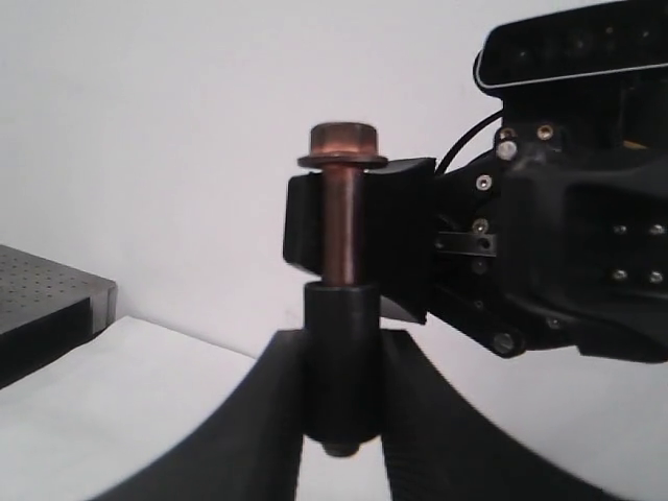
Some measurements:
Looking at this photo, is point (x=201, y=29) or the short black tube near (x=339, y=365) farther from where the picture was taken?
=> Point (x=201, y=29) lies farther out.
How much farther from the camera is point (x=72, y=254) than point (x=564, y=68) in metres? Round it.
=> Point (x=72, y=254) is 0.70 metres farther back.
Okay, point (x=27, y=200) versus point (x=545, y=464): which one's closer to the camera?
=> Point (x=545, y=464) is closest.
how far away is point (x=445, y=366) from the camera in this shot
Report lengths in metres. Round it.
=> It's 0.73 metres away.
